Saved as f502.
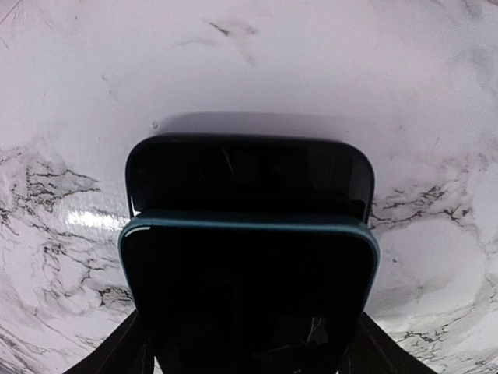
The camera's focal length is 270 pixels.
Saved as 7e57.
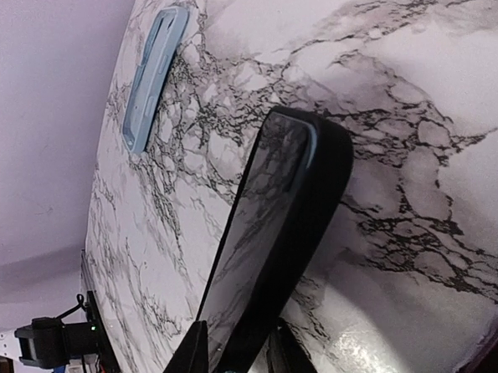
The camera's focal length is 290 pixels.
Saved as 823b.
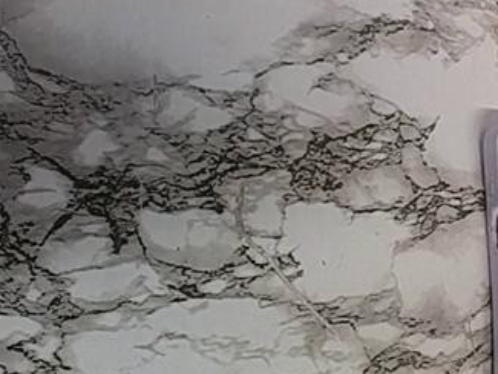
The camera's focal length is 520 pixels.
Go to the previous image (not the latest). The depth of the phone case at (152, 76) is 268 millimetres.
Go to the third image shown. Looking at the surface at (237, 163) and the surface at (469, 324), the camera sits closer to the surface at (237, 163).
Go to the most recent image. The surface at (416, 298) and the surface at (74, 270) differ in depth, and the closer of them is the surface at (74, 270).
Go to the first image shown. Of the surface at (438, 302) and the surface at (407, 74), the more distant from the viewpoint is the surface at (438, 302).
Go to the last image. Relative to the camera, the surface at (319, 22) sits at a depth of 229 millimetres.
